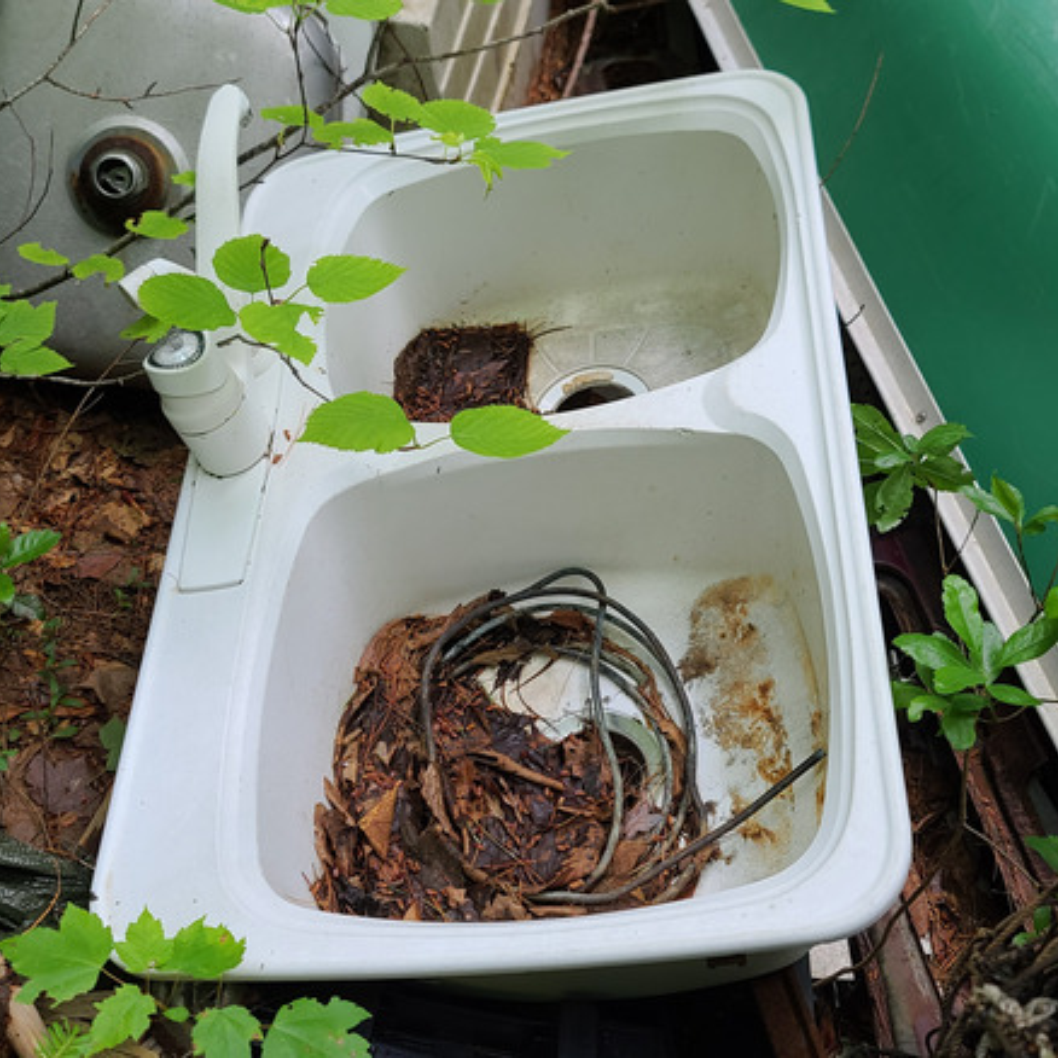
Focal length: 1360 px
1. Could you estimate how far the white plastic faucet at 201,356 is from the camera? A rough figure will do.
about 90 centimetres
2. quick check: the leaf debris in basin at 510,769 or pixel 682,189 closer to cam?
the leaf debris in basin at 510,769
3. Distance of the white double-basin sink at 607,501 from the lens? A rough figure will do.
about 109 centimetres
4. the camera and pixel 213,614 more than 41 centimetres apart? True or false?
true
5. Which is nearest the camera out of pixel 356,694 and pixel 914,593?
pixel 356,694
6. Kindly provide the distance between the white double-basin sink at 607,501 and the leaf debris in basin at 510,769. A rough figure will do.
about 23 centimetres
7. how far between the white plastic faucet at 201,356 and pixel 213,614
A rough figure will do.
about 17 centimetres
